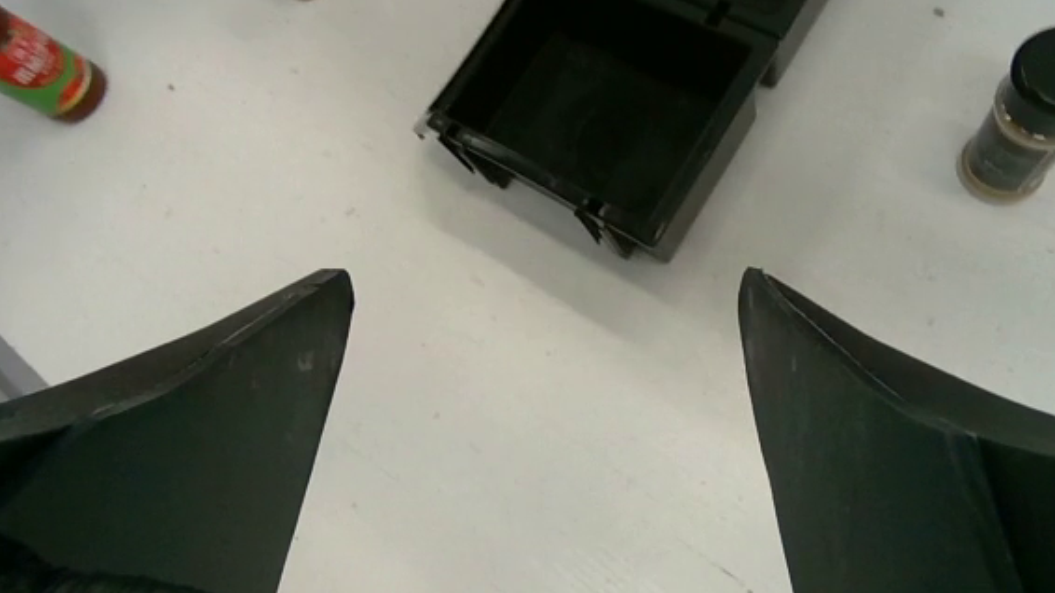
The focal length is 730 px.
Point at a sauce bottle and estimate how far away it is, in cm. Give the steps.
Pixel: (25, 64)
Edges: (10, 96), (47, 35)
Span in the image = √((47 - 10)² + (96 - 35)²) = 71 px
Real span ≈ 5.0 cm
Depth = focal length × real span / span in the image = 730 × 5.0 / 71 = 51.4 cm
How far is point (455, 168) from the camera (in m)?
0.46
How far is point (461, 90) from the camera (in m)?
0.43
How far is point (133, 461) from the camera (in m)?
0.08
